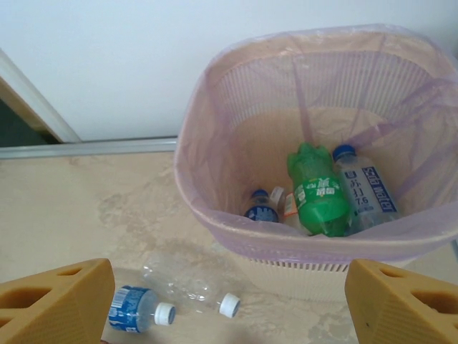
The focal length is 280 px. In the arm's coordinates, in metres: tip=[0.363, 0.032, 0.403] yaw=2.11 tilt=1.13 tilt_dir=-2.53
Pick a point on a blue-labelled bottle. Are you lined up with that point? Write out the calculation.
Blue-labelled bottle: pixel (366, 190)
Going straight down, the gripper lands: below the picture
Offset right in the picture ~ 0.134 m
Offset up in the picture ~ 0.163 m
Picture right, in the arm's axes = (cos(yaw), sin(yaw)) = (cos(2.11), sin(2.11)) = (-0.513, 0.858)
Picture up, in the arm's axes = (-sin(yaw), cos(yaw)) = (-0.858, -0.513)
Move = offset right * picture right + offset up * picture up = 0.134 * (-0.513, 0.858) + 0.163 * (-0.858, -0.513) = (-0.209, 0.031) m
New position = tip + move = (0.363, 0.032) + (-0.209, 0.031) = (0.154, 0.063) m
Distance to move = sqrt((-0.209)**2 + 0.031**2) = 0.211 m
Lined up (within 0.02 m)? 0.211 >= 0.02, so no
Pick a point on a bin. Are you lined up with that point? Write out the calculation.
Bin: pixel (215, 143)
Going straight down, the gripper lands: below the picture
Offset right in the picture ~ -0.041 m
Offset up in the picture ~ 0.194 m
Picture right, in the arm's axes = (cos(yaw), sin(yaw)) = (cos(2.11), sin(2.11)) = (-0.513, 0.858)
Picture up, in the arm's axes = (-sin(yaw), cos(yaw)) = (-0.858, -0.513)
Move = offset right * picture right + offset up * picture up = -0.041 * (-0.513, 0.858) + 0.194 * (-0.858, -0.513) = (-0.145, -0.135) m
New position = tip + move = (0.363, 0.032) + (-0.145, -0.135) = (0.218, -0.103) m
Distance to move = sqrt((-0.145)**2 + (-0.135)**2) = 0.198 m
Lined up (within 0.02 m)? 0.198 >= 0.02, so no
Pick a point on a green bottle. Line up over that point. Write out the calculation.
Green bottle: pixel (318, 190)
Going straight down, the gripper lands: below the picture
Offset right in the picture ~ 0.074 m
Offset up in the picture ~ 0.159 m
Picture right, in the arm's axes = (cos(yaw), sin(yaw)) = (cos(2.11), sin(2.11)) = (-0.513, 0.858)
Picture up, in the arm's axes = (-sin(yaw), cos(yaw)) = (-0.858, -0.513)
Move = offset right * picture right + offset up * picture up = 0.074 * (-0.513, 0.858) + 0.159 * (-0.858, -0.513) = (-0.174, -0.018) m
New position = tip + move = (0.363, 0.032) + (-0.174, -0.018) = (0.189, 0.014) m
Distance to move = sqrt((-0.174)**2 + (-0.018)**2) = 0.175 m
Lined up before the move (within 0.02 m)? 0.175 >= 0.02, so no
